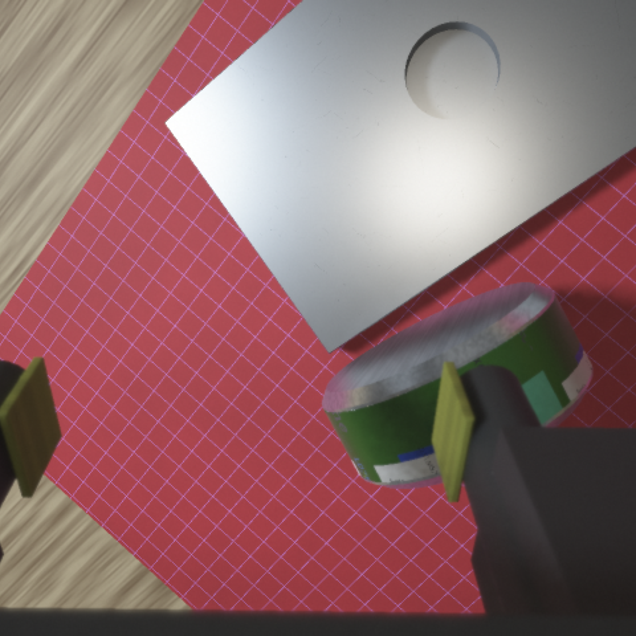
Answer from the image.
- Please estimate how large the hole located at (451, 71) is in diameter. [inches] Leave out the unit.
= 1.3
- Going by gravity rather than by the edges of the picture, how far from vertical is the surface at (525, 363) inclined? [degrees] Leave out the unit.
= 54
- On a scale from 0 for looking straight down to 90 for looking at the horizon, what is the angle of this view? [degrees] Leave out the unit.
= 15
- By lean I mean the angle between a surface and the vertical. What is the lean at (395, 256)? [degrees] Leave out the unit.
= 90
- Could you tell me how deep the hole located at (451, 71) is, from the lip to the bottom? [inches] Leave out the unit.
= 0.4
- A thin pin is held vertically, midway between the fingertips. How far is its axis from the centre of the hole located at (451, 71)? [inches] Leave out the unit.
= 3.7
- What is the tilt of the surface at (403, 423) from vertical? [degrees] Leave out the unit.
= 74
